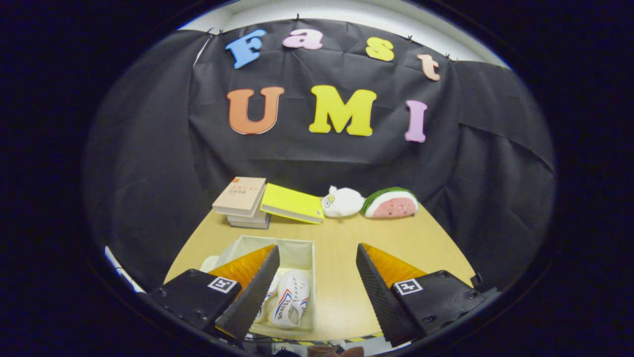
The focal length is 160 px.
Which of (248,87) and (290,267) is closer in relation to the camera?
(290,267)

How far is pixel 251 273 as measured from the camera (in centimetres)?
8.8

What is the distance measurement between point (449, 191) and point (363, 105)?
31.36 inches

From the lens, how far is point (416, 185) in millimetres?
853

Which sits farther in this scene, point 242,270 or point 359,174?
point 359,174

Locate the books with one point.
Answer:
[243, 200]

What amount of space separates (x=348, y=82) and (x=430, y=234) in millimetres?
847

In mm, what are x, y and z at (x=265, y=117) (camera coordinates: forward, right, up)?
(703, -280, 371)

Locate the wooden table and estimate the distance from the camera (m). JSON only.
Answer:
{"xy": [342, 293], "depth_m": 0.243}

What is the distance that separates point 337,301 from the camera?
223 mm

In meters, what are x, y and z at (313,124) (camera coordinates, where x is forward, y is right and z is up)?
(0.741, -0.039, 0.327)

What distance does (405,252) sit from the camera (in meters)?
0.37

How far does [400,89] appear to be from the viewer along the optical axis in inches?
25.48

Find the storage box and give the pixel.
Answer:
[302,247]

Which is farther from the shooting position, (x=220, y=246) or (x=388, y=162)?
(x=388, y=162)

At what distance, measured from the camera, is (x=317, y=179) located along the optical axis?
2.857 ft

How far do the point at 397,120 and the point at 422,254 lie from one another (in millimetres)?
741

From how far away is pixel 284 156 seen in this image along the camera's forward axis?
0.80m

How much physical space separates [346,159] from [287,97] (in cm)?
48.3

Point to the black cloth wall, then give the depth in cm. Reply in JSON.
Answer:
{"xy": [317, 158], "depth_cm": 81.8}

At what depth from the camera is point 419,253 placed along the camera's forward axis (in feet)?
1.18
